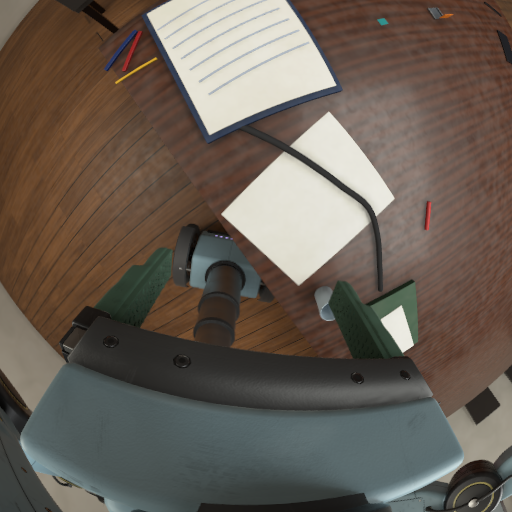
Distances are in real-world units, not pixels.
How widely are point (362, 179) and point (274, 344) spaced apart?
153.4 centimetres

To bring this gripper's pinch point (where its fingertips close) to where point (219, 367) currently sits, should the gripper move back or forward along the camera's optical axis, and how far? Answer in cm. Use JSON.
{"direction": "back", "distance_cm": 9.7}

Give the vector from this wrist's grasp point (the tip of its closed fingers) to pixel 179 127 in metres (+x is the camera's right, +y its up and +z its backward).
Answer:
(-0.187, 0.329, -0.340)

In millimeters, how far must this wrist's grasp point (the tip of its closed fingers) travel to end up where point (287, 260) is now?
492

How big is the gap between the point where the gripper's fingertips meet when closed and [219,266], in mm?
920

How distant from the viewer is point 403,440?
3.7 cm

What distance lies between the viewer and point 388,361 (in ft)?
0.219

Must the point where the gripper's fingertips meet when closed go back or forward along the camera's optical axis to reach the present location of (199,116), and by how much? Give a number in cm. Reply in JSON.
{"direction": "forward", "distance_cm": 31.6}

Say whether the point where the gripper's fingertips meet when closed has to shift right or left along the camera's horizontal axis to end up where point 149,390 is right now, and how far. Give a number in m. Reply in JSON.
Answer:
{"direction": "left", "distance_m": 0.024}

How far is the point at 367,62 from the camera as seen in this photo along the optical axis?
0.416 meters

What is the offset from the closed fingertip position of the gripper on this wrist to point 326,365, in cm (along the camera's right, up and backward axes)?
(2.2, -1.8, 8.9)

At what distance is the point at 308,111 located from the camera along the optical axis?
482 mm

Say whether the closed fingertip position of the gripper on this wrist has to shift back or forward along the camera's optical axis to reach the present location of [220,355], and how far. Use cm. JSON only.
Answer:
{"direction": "back", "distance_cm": 9.3}

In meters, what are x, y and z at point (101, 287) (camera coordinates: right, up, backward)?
(-1.217, -0.248, -1.554)

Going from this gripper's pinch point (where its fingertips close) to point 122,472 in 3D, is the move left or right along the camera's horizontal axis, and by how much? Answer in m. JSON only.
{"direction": "left", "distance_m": 0.023}

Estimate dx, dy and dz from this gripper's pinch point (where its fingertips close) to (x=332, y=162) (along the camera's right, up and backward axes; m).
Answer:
(0.192, 0.249, -0.379)

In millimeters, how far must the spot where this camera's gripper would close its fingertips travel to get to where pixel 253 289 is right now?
993

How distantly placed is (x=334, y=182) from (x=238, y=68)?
14.32 inches

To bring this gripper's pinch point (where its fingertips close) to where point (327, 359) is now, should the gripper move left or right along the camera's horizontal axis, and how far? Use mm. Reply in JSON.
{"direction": "right", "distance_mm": 23}

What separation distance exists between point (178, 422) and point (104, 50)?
81.0 centimetres
